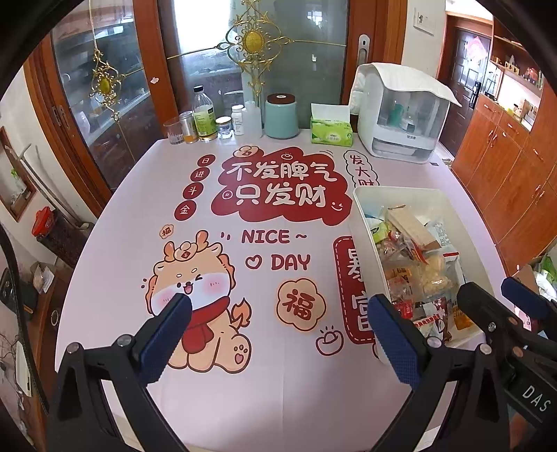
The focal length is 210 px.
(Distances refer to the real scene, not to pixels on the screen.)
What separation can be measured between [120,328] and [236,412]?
10.26 inches

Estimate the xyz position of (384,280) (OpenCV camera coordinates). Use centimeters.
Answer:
(14.5, 6.1, 25.9)

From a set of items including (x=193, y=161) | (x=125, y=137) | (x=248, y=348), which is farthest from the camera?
(x=125, y=137)

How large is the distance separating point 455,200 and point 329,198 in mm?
425

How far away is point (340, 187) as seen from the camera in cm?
49.6

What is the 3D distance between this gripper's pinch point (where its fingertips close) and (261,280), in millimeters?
234

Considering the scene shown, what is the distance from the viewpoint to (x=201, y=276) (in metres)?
0.36

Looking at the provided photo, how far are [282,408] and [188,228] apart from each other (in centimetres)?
38.2

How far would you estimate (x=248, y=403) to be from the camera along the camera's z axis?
9.41 inches

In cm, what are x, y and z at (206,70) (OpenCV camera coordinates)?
(-23.5, -55.2, 53.0)

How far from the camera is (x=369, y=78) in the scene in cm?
45.0

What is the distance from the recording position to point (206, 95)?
604 mm

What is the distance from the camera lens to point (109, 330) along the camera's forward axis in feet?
0.95

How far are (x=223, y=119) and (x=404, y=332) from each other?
740 millimetres

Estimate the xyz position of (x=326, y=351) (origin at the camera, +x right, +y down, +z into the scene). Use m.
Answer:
(0.075, 0.176, 0.285)

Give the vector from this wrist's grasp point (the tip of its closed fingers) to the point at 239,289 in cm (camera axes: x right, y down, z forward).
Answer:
(-6.3, 5.6, 21.9)

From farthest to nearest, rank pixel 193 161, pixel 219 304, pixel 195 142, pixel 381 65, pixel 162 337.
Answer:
pixel 195 142 > pixel 193 161 > pixel 381 65 > pixel 219 304 > pixel 162 337

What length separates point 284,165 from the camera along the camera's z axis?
55.0 centimetres

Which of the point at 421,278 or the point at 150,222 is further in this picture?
the point at 150,222

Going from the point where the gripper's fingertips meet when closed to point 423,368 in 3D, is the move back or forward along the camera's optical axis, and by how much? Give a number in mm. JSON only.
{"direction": "back", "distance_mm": 78}

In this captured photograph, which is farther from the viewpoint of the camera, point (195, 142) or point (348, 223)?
point (195, 142)

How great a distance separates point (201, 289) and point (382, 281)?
0.954 ft

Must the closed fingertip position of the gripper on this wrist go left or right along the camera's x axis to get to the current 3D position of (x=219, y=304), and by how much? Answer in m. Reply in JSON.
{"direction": "left", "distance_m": 0.096}

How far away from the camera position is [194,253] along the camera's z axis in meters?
0.39

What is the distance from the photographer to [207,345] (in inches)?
11.48

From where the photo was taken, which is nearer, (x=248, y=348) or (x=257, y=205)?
(x=248, y=348)

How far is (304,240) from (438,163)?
25.10 inches
